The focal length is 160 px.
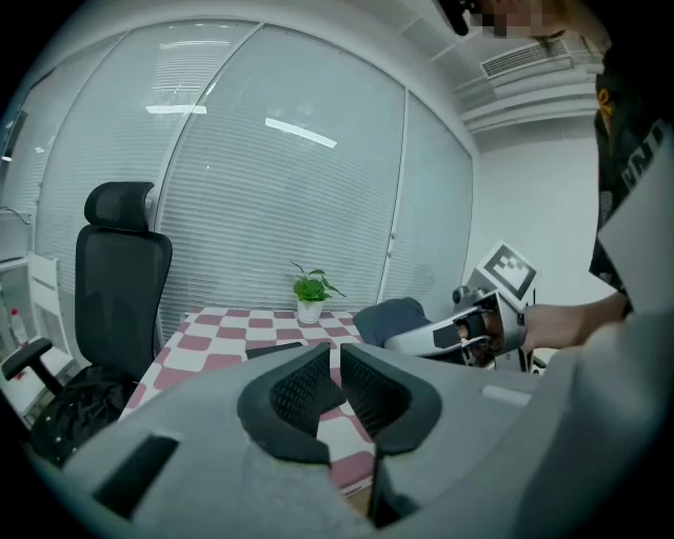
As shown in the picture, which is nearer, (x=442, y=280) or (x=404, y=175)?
(x=404, y=175)

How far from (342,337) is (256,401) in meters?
0.515

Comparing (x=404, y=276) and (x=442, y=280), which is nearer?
(x=404, y=276)

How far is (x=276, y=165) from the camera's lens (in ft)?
1.865

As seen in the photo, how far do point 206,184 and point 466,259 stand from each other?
6.495 feet

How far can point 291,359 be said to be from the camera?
8.0cm

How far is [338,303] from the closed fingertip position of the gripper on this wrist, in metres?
0.691

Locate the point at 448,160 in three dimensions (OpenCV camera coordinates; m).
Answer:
(0.923, -0.908, 1.026)

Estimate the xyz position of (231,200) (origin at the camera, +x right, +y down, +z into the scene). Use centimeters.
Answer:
(-41.7, -26.5, 52.4)

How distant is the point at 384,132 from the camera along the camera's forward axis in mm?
741

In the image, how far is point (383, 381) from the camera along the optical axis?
0.065 metres

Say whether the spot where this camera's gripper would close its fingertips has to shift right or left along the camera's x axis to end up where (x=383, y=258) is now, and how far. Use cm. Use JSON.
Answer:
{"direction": "right", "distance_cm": 24.7}

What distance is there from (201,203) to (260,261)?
0.334 m

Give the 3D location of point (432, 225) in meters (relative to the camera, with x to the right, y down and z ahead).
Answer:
(0.663, -0.300, 1.007)

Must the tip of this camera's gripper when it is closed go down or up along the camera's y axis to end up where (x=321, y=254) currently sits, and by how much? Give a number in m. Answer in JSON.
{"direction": "up", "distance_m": 0.117}

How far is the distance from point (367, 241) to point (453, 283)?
1.056 metres

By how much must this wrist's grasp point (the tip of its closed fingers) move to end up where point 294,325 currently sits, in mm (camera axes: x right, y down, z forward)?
(-165, 154, 431)

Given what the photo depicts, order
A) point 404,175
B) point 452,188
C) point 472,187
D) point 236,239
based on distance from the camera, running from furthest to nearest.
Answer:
point 472,187, point 452,188, point 404,175, point 236,239

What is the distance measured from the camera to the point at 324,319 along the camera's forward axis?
0.643 m

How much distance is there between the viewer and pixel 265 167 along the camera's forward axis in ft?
1.814

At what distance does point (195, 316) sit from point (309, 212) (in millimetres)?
595

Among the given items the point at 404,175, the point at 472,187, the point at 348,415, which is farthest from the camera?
the point at 472,187

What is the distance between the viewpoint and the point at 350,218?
74.3cm

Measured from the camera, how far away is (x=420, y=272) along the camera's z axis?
40.08 inches

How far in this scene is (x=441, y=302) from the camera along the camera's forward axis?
1221 mm

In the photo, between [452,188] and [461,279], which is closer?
[452,188]

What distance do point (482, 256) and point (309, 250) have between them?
1.577 m
